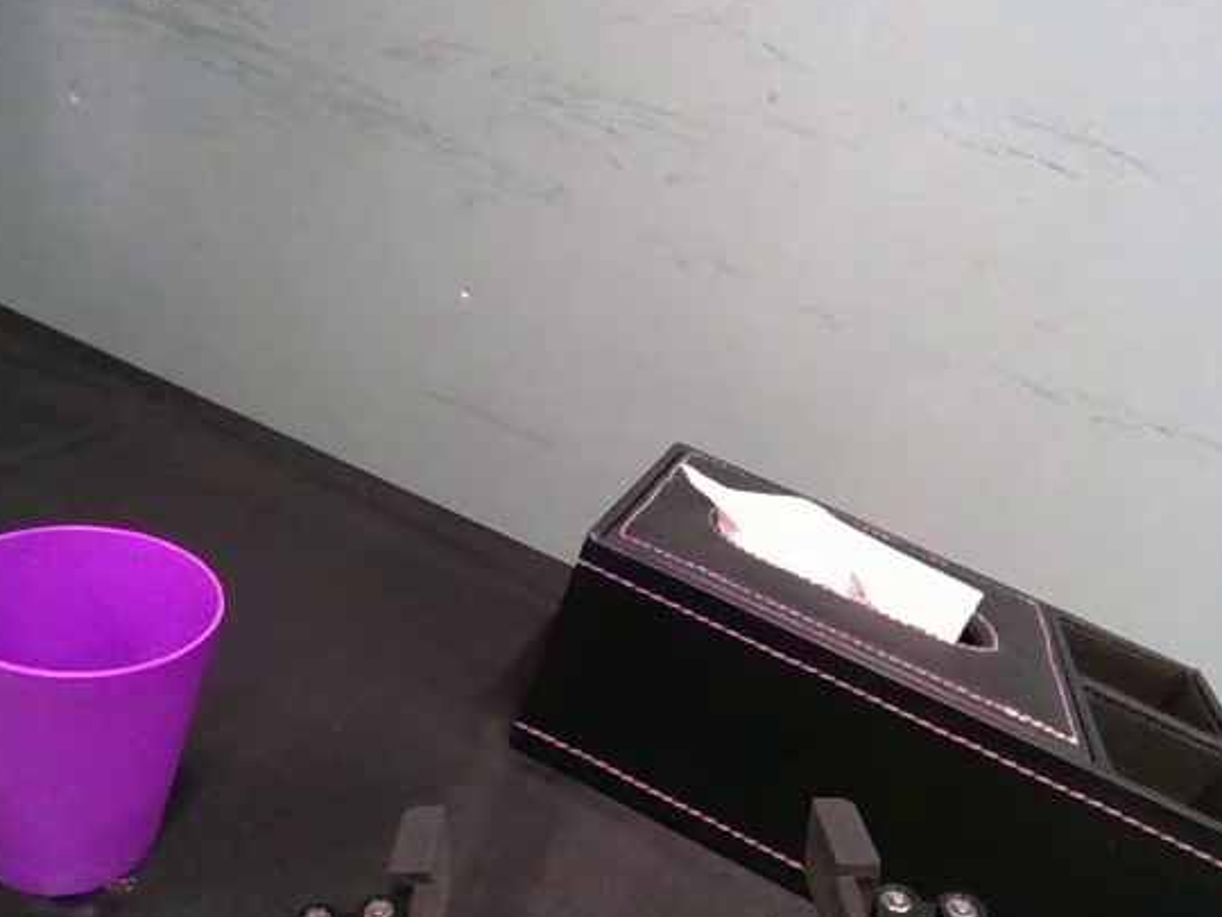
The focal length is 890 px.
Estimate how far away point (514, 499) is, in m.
0.765
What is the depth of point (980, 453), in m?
0.628
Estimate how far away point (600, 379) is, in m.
0.702
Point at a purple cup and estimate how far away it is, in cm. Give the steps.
Pixel: (73, 632)
Edges: (58, 527), (130, 868)
Size in pixels = sqrt((130 - 58)^2 + (868 - 527)^2) = 349 px
Real size ≈ 9.3 cm
Distance = focal length * real size / size in pixels = 890 * 9.3 / 349 = 23.7 cm
